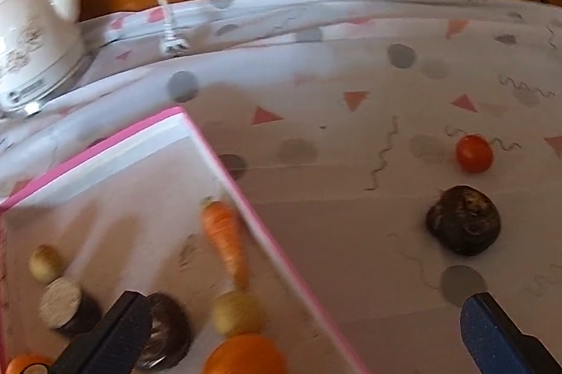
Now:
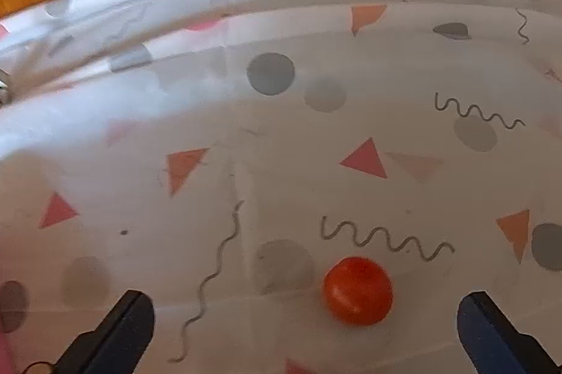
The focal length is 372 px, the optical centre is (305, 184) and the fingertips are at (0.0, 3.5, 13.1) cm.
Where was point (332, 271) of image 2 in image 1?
[461, 141]
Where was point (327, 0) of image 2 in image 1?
[431, 15]
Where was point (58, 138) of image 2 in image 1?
[254, 78]
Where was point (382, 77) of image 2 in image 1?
[467, 64]
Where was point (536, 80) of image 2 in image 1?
out of view
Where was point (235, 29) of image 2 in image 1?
[378, 26]
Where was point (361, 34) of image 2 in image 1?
[451, 38]
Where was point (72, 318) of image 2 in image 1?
[289, 170]
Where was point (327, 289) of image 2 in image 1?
[458, 152]
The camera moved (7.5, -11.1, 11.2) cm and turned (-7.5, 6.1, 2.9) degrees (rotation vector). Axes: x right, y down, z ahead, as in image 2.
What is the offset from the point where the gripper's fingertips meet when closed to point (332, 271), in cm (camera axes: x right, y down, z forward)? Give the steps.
Match in image 1: (461, 141)
Lens distortion: small
Without the rotation = (461, 141) rotated by (7.5, -6.1, -2.9) degrees = (416, 86)
Parallax in y = 86 − 271 = -185 px
Pixels from centre = 86 − 184 = -98 px
Depth = (focal length × move down − pixels from centre × move ahead) / parallax = (372 × (-11.1) − (-98) × 11.2) / (-185) = (-4129.2 − (-1097.6)) / (-185) = -3031.6 / (-185) = 16.4 cm
Right of the camera = (x − centre x) × depth / focal length = (332 − 305) × 16.4 / 372 = 1.2 cm
Down from the camera = (y − centre y) × depth / focal length = (271 − 184) × 16.4 / 372 = 3.8 cm
Offset = (right, down, depth) − fingertips = (1.2, 3.8, 16.4) − (0.0, 3.5, 13.1) = (1.2, 0.3, 3.3) cm
Is that point where the fingertips would close? no
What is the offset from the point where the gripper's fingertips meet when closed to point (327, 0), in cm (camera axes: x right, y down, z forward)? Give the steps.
Match in image 1: (431, 15)
Lens distortion: too large to triangulate
Depth by eye ≈ 27.1 cm
Right of the camera ≈ 1.7 cm
Down from the camera ≈ -14.8 cm
Offset = (right, down, depth) − fingertips = (1.7, -14.8, 27.1) − (0.0, 3.5, 13.1) = (1.7, -18.3, 14.0) cm
Is that point where the fingertips would close? no
